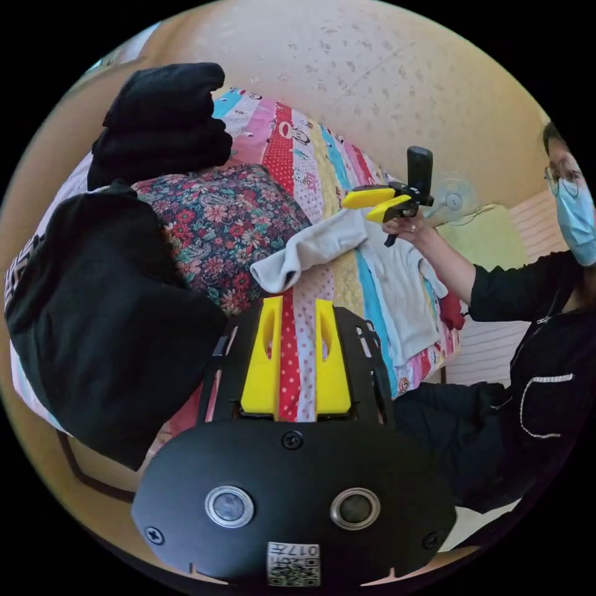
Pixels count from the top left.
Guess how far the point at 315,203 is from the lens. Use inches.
21in
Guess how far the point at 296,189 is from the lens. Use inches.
20in
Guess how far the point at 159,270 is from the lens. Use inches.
7in
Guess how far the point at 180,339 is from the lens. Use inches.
7in
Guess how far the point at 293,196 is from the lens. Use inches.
20in
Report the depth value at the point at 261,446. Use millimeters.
44mm
